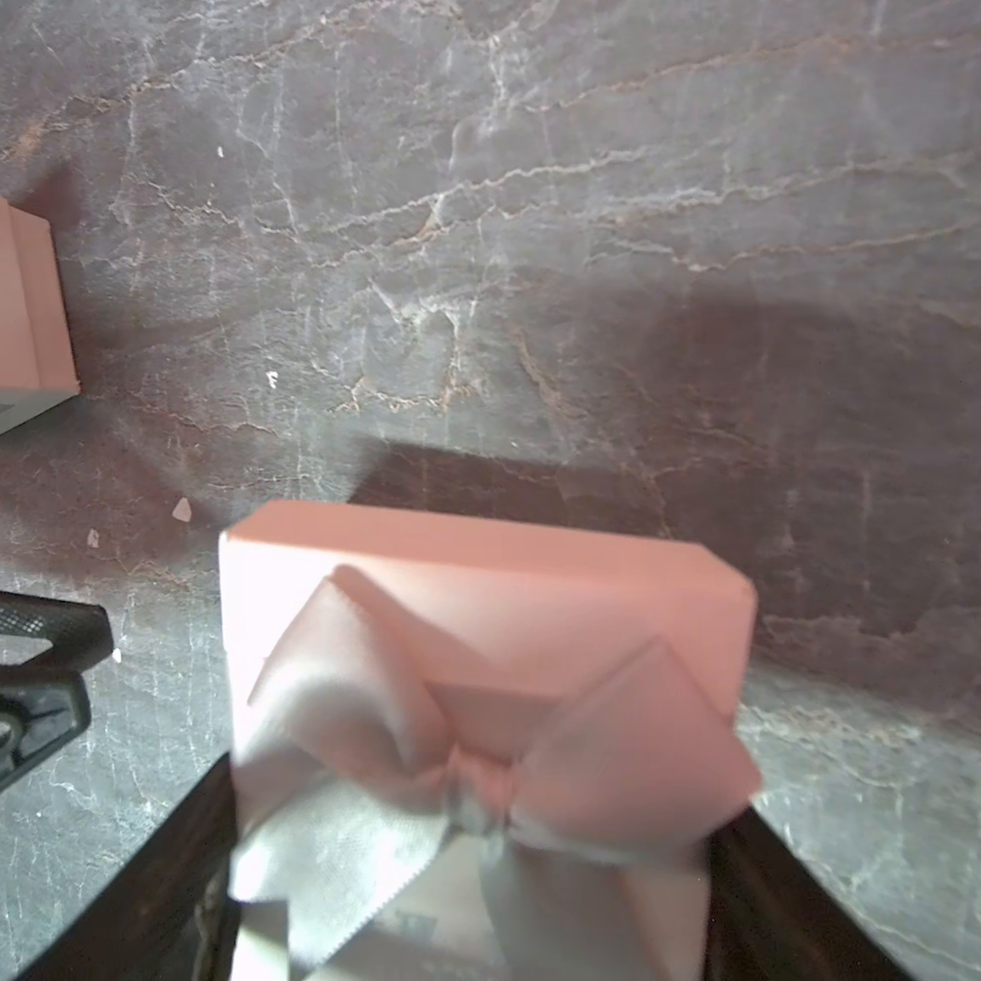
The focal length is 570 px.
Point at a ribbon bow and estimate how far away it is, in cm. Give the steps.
Location: (635, 771)
Endpoints: (255, 755), (672, 851)
Size in the image = sqrt((672 - 255)**2 + (851 - 755)**2) = 428 px
Real size ~ 5.7 cm
Depth = focal length * real size / size in the image = 570 * 5.7 / 428 = 7.6 cm
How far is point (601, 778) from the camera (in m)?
0.071
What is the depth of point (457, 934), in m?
0.081
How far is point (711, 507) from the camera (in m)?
0.145
